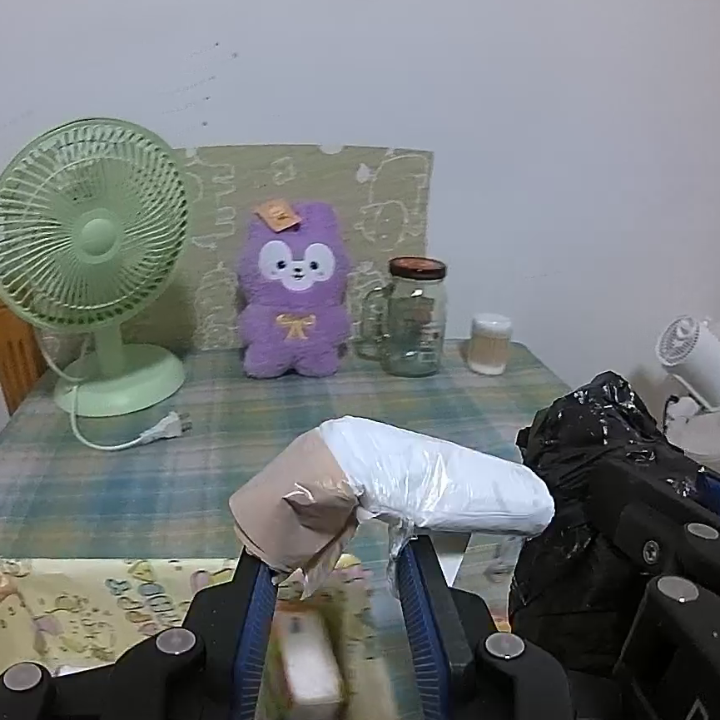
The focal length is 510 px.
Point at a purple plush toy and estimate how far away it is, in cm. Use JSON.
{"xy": [293, 272], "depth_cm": 59.4}
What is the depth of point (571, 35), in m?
0.542
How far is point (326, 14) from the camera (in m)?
0.507
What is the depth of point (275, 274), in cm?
59.3
